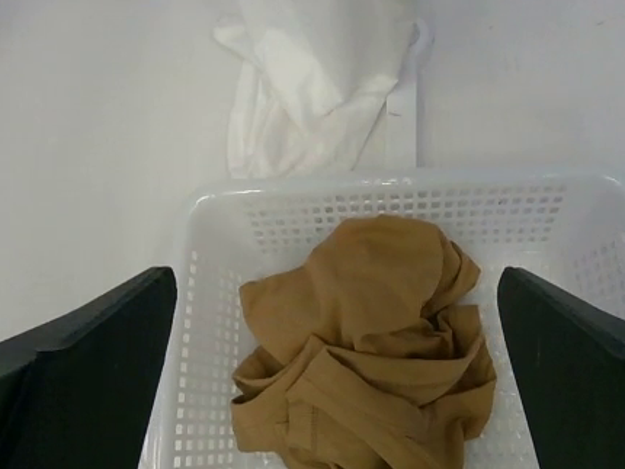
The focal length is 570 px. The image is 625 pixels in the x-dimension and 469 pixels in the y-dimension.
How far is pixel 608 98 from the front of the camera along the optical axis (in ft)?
1.733

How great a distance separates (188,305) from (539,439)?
1.087ft

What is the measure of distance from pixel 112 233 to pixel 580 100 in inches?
18.43

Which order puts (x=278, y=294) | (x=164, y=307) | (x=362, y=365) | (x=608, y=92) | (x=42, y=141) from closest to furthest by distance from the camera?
1. (x=164, y=307)
2. (x=362, y=365)
3. (x=278, y=294)
4. (x=608, y=92)
5. (x=42, y=141)

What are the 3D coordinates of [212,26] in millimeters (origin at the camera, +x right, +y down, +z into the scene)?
(-109, -228, 619)

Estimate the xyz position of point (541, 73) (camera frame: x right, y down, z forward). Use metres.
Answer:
(0.227, -0.160, 0.546)

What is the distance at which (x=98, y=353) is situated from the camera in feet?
0.348

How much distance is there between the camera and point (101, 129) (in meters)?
0.594

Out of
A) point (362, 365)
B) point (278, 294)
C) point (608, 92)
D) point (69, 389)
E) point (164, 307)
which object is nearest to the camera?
point (69, 389)

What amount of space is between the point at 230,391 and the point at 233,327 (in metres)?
0.051

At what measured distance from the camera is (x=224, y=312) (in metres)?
0.467

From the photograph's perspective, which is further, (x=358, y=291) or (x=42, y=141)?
(x=42, y=141)

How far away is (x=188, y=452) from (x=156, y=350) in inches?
11.57

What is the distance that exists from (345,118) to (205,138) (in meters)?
0.143

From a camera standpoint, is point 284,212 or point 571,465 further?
point 284,212

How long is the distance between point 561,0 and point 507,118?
155mm

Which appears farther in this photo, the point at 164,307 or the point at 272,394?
the point at 272,394

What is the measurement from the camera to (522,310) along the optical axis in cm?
13.1

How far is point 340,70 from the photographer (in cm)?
52.4

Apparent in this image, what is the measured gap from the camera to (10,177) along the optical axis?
1.931ft

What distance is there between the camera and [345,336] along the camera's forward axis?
0.393 meters

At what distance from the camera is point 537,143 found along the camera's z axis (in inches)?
20.59

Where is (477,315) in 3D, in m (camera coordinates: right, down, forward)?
(0.131, 0.064, 0.449)
